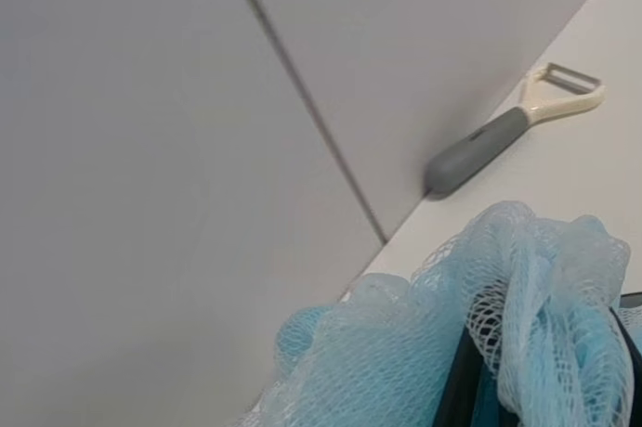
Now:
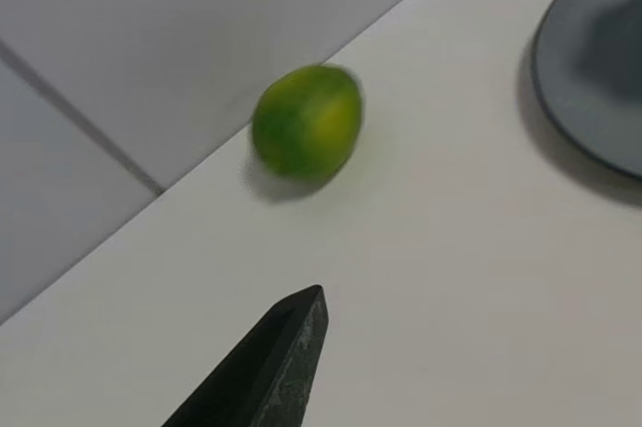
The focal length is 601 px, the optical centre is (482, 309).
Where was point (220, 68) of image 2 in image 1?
out of view
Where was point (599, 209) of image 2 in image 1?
out of view
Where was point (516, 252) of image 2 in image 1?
out of view
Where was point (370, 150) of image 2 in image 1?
out of view
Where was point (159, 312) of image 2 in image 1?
out of view
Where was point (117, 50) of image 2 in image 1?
out of view
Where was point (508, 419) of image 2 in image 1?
out of view
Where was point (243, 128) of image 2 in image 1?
out of view
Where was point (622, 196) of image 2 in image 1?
out of view
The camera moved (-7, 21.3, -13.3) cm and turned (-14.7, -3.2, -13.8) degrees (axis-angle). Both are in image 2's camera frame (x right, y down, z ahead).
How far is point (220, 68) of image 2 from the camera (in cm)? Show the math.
Match in image 1: out of view, so can't triangulate
Depth by eye ~ 42.7 cm
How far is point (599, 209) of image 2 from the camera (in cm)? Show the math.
Match in image 1: out of view, so can't triangulate
Depth by eye ~ 38.3 cm
